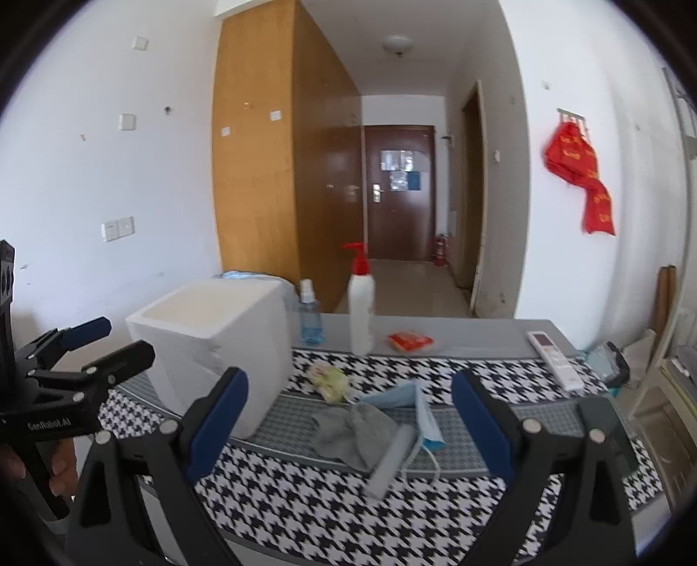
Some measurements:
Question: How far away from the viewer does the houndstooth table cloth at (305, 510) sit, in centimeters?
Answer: 20.6 cm

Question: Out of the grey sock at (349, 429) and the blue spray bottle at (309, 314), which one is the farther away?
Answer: The blue spray bottle

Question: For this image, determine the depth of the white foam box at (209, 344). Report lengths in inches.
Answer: 9.2 in

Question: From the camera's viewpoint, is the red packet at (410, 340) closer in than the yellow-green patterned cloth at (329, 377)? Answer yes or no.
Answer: No

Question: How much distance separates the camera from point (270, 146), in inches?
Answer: 51.6 in

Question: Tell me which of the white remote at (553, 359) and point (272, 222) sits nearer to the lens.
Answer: The white remote at (553, 359)

